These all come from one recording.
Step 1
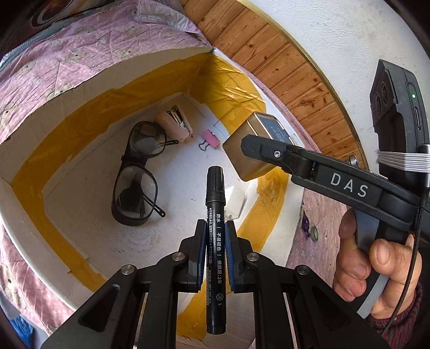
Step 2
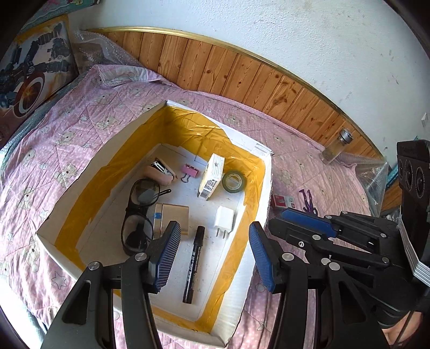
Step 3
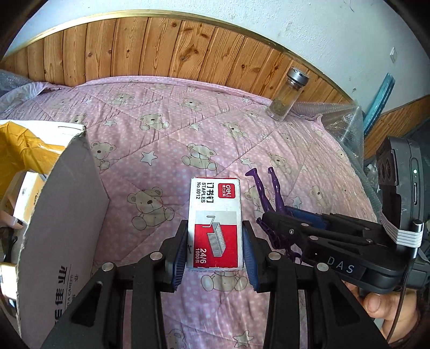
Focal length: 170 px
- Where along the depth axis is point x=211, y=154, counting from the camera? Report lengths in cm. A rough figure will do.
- 29 cm
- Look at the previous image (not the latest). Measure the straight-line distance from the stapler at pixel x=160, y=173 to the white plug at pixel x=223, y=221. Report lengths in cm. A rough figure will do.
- 15 cm
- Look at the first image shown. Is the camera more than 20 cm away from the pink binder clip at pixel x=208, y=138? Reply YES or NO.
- YES
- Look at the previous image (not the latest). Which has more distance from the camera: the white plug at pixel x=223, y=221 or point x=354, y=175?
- point x=354, y=175
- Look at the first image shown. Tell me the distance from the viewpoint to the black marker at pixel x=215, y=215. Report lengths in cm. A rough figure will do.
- 12 cm
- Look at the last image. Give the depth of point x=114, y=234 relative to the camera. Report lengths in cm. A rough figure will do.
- 16 cm
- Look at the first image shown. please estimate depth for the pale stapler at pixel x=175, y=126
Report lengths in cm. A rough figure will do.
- 23 cm
